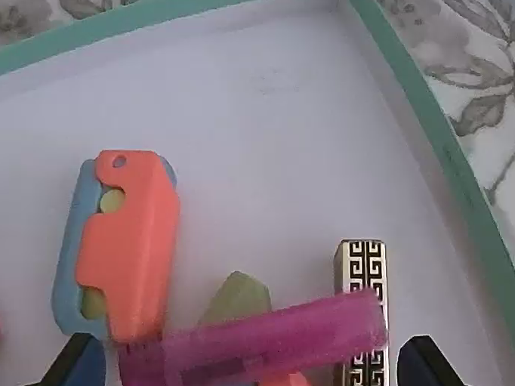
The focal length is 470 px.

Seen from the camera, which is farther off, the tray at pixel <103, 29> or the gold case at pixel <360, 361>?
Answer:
the tray
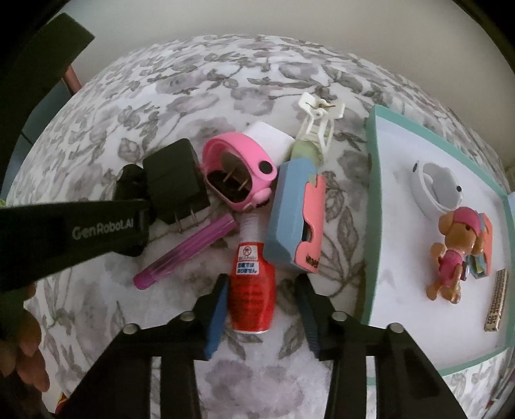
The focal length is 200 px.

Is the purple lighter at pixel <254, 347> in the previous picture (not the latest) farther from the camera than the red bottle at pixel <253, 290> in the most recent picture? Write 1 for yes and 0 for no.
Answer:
1
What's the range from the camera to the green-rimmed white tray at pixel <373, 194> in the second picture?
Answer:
13.0 centimetres
